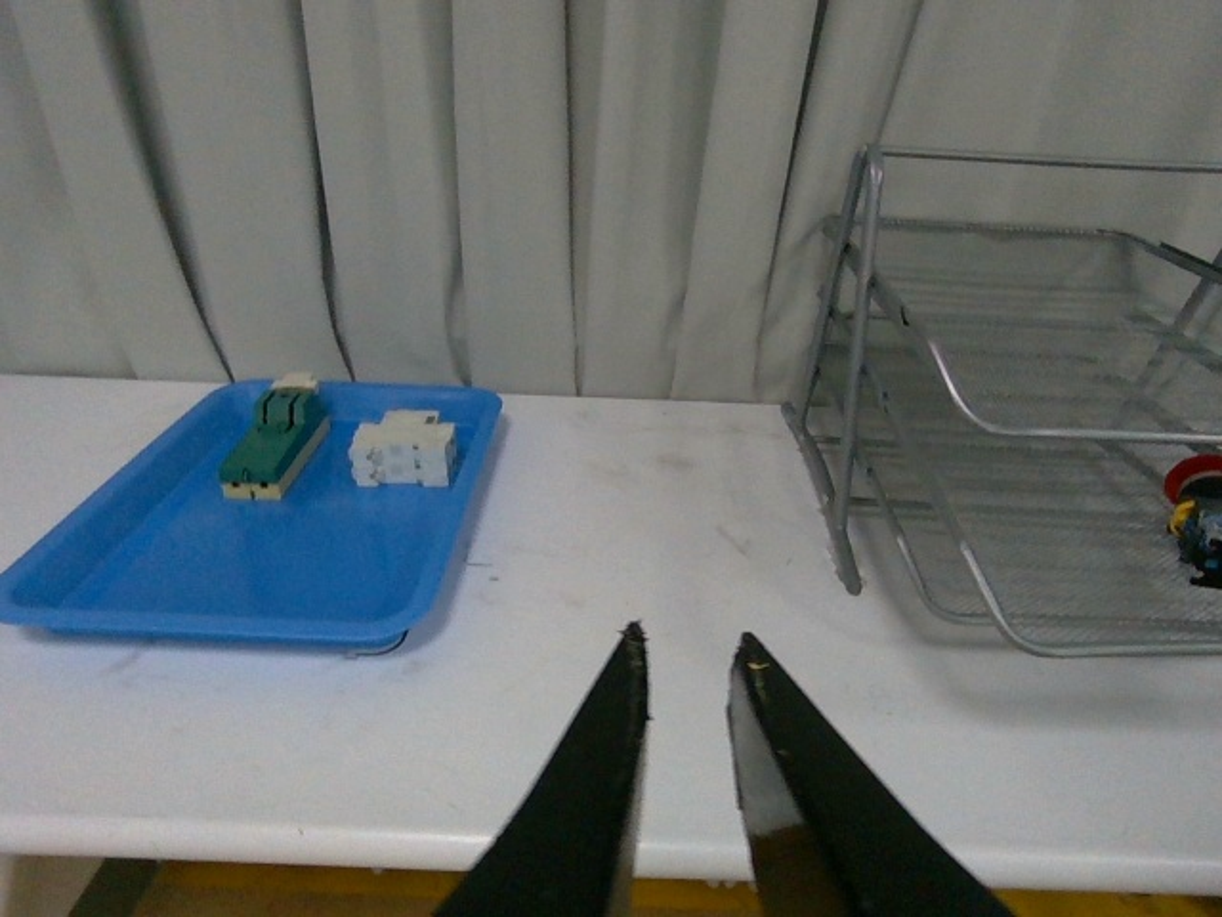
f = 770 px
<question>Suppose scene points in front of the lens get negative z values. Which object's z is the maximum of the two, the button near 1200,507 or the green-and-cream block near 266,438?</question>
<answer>the button</answer>
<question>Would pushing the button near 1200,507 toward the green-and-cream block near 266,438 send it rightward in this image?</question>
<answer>no</answer>
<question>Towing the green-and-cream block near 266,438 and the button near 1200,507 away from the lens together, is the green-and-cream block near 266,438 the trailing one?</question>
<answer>no</answer>
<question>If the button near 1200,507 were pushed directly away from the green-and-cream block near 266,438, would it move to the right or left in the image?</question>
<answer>right</answer>
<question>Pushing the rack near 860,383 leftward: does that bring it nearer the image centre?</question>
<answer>yes</answer>
